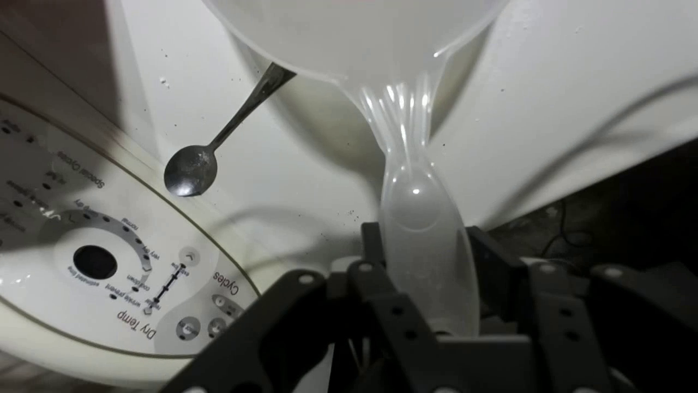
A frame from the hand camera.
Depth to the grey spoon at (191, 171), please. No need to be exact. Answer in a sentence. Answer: The estimated depth of the grey spoon at (191, 171) from the camera is 38 cm.
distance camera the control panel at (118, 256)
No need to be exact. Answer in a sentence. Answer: In this image, the depth of the control panel at (118, 256) is roughly 35 cm.
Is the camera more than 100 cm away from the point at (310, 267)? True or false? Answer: False.
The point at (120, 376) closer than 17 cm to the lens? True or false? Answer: False.
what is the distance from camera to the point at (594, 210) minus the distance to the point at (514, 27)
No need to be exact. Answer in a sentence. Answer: The depth of the point at (594, 210) exceeds that of the point at (514, 27) by 94 cm.
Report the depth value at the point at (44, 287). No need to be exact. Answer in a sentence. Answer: From the look of it, the point at (44, 287) is 31 cm from the camera.
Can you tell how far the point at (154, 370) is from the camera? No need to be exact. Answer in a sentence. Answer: Relative to the camera, the point at (154, 370) sits at a depth of 35 cm.
